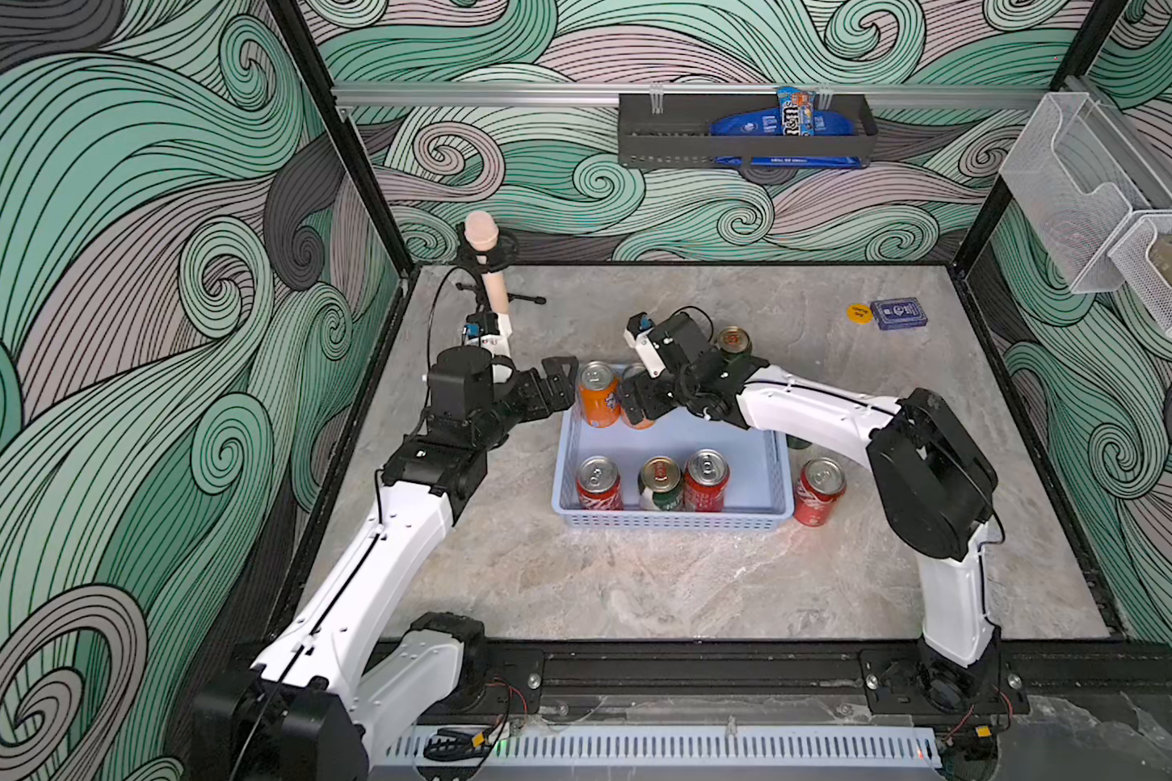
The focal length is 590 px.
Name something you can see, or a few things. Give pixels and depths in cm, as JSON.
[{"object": "red cola can", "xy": [598, 479], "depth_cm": 80.9}, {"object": "blue playing card box", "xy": [905, 312], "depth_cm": 113.3}, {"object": "blue snack packet", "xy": [797, 112], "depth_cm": 91.9}]
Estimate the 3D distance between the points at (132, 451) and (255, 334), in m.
0.228
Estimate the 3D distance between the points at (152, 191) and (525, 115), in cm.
54.2
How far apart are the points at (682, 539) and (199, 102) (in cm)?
85.9
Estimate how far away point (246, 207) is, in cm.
80.2
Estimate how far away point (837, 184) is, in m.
1.137
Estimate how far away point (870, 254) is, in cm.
127.2
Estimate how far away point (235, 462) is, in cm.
78.0
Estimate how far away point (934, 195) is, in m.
1.181
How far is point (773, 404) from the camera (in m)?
0.637
